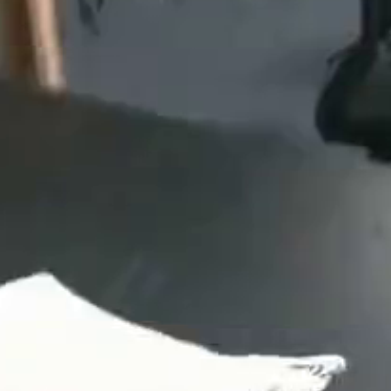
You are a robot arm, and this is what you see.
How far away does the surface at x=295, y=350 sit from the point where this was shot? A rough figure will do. 1 foot.
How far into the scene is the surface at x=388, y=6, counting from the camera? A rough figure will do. 5 feet.
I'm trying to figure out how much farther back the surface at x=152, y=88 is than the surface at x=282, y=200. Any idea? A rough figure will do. 8 feet.
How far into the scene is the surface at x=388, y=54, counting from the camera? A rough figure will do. 5 feet.
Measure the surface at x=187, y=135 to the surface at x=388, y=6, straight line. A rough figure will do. 4 feet.
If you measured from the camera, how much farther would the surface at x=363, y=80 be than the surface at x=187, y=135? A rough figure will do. 3 feet.
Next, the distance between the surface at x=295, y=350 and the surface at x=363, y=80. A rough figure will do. 4 feet.
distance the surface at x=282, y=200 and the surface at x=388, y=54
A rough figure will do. 4 feet.
